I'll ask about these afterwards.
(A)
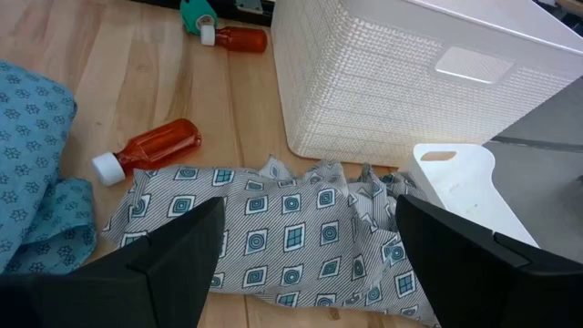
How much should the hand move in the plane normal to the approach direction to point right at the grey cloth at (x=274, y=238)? Left by 2.3 cm, down by 7.7 cm.
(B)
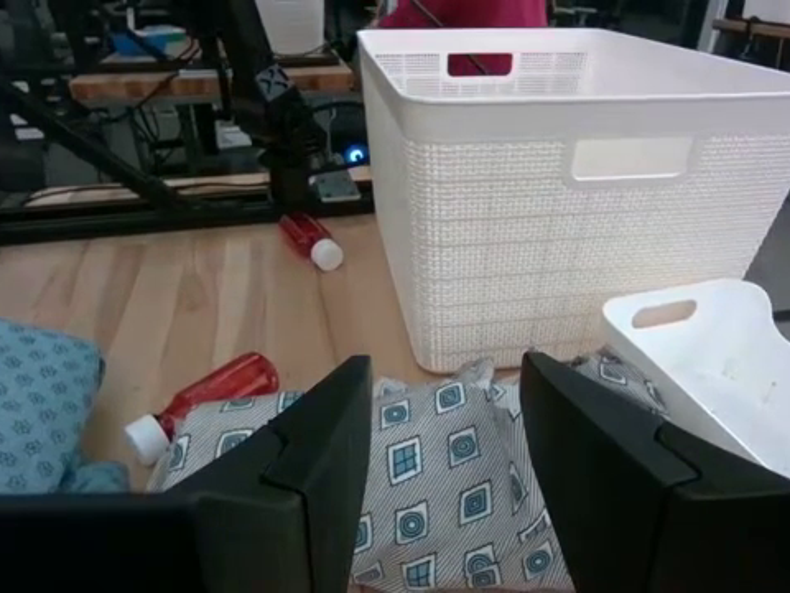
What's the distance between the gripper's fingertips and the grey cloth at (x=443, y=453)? 17.0 cm.
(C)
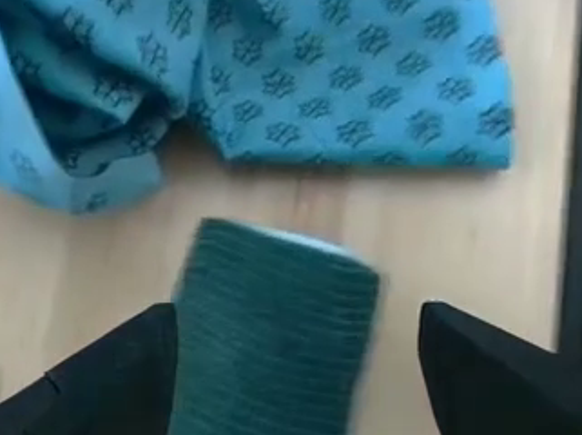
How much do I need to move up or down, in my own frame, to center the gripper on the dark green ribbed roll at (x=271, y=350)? Down by 2.7 cm.
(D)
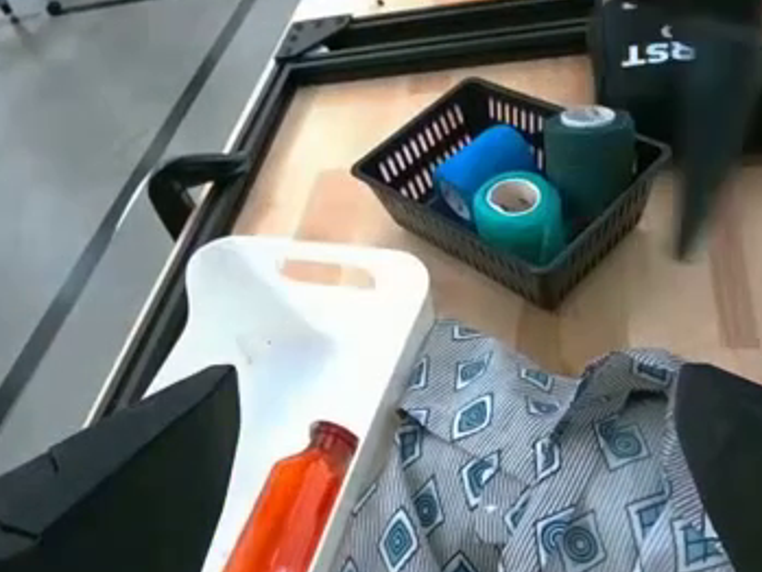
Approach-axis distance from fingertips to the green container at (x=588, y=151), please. 27.7 cm.
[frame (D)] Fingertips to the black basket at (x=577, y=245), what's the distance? 26.6 cm.
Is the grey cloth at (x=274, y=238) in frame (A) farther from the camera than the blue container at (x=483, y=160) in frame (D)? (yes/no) No.
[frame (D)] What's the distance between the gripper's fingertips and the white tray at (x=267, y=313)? 30.2 cm.
